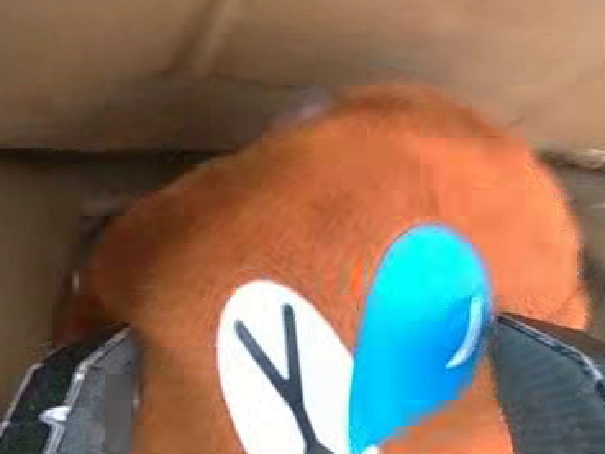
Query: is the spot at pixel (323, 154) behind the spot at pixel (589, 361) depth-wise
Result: yes
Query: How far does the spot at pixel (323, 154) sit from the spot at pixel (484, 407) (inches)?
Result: 2.0 inches
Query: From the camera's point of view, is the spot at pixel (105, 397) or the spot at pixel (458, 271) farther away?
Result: the spot at pixel (458, 271)
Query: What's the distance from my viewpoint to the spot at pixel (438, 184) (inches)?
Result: 4.4 inches
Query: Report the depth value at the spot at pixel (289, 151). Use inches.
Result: 4.2 inches
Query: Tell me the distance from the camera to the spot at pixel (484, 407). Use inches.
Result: 4.4 inches
